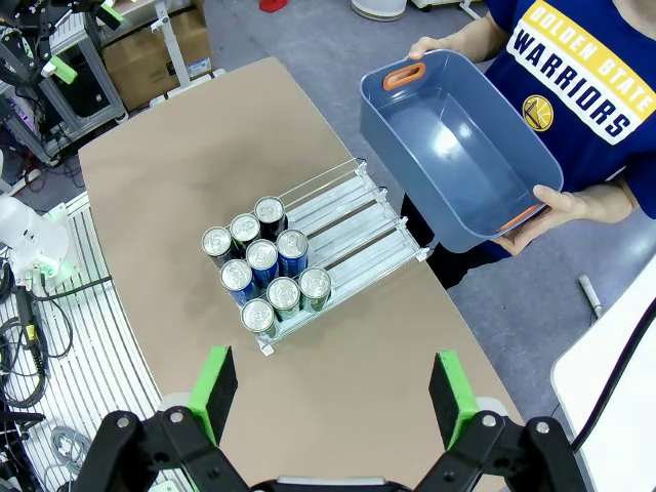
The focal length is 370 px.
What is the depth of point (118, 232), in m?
0.73
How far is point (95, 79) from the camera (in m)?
1.56
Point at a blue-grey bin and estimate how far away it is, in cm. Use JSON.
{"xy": [463, 154], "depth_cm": 55.8}
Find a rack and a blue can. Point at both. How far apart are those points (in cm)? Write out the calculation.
Rack: at (359, 240), depth ≈ 75.0 cm
Blue can: at (292, 241), depth ≈ 59.7 cm
Difference in the image plane ≈ 12.2 cm
Depth difference = 75.0 − 59.7 = 15.3 cm
Total distance = √(difference in the image plane² + depth difference²) = √(12.2² + 15.3²) = 19.6 cm
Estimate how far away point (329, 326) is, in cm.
69.6
